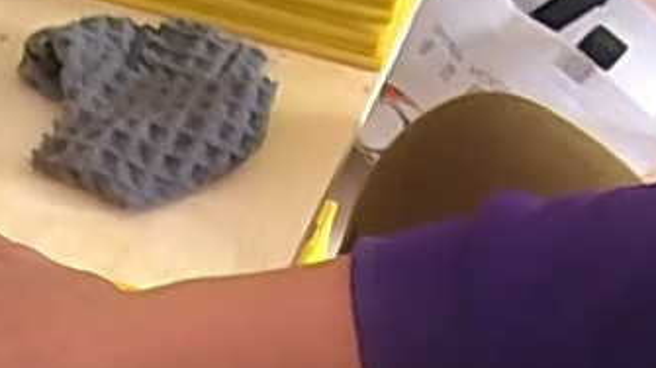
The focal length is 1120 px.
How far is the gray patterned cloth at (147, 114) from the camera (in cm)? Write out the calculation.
Endpoints: (20, 78), (273, 78)
Physical span ≈ 12.3 cm
Apparent span = 273 − 20 = 253 px
Depth = focal length × physical span / apparent span = 1120 × 12.3 / 253 = 54.5 cm
